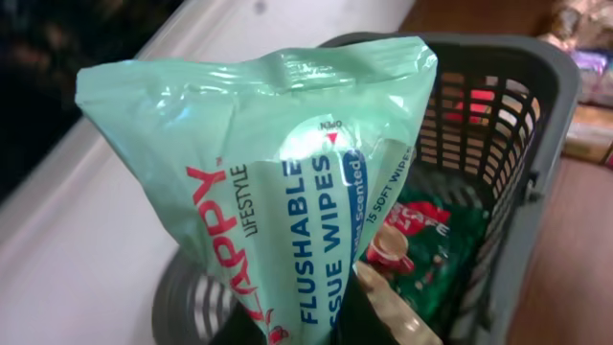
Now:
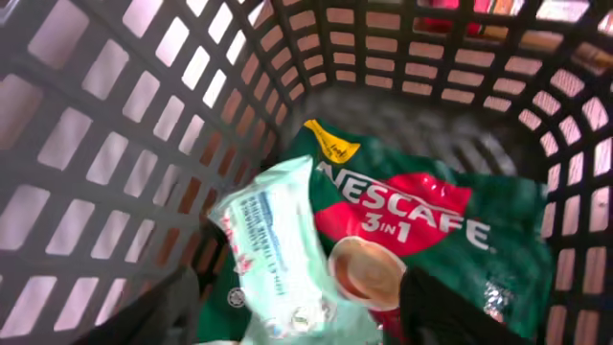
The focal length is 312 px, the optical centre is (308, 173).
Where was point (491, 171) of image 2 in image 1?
[468, 206]
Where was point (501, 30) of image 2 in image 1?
[457, 137]
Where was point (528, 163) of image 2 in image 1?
[487, 203]
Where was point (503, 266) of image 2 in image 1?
[449, 243]
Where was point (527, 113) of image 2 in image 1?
[485, 176]
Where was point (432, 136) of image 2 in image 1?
[439, 186]
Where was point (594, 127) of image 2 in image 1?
[502, 184]
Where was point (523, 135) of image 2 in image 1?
[486, 188]
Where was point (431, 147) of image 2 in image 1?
[437, 191]
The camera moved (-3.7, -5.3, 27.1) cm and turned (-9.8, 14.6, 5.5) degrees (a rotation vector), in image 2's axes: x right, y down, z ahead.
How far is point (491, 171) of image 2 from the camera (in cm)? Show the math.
Match in image 1: (468, 206)
Lens distortion: small
With the camera's turn undone = (468, 206) rotated by (9.8, -14.6, -5.5) degrees = (377, 141)
Shift in x = 377 - 491 = -114 px
Pixels from centre = 377 - 308 = 69 px
Depth = (focal length * move right - pixels from centre * move ahead) / shift = (312 * (-3.7) - 69 * 27.1) / (-114) = (-1154.4 - 1869.9) / (-114) = -3024.3 / (-114) = 26.5 cm
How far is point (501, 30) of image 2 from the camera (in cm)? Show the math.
Match in image 1: (457, 137)
Lens distortion: small
With the camera's turn undone = (457, 137) rotated by (9.8, -14.6, -5.5) degrees = (365, 76)
Shift in x = 365 - 501 = -136 px
Pixels from centre = 365 - 308 = 57 px
Depth = (focal length * move right - pixels from centre * move ahead) / shift = (312 * (-3.7) - 57 * 27.1) / (-136) = (-1154.4 - 1544.7) / (-136) = -2699.1 / (-136) = 19.8 cm
